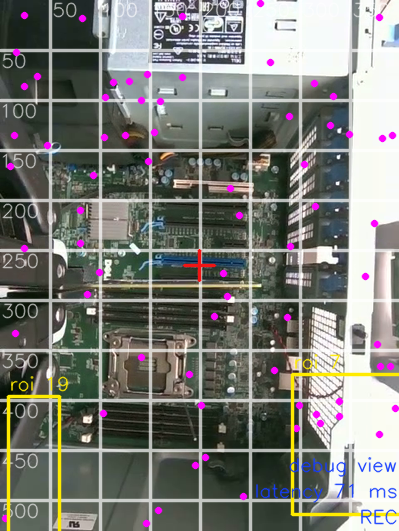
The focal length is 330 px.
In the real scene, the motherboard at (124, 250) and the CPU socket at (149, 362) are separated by 127 mm, point to point.
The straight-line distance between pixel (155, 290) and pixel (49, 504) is 208 mm.
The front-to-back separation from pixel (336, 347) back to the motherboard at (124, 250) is 110 mm.
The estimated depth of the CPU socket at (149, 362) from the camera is 357 mm.
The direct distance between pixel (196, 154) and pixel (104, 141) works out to 110 mm.
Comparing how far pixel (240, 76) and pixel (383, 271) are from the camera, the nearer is pixel (240, 76).
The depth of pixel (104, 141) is 282 mm.
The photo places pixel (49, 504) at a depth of 270 mm.
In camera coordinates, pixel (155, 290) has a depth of 359 mm.
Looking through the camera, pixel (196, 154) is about 357 mm away.
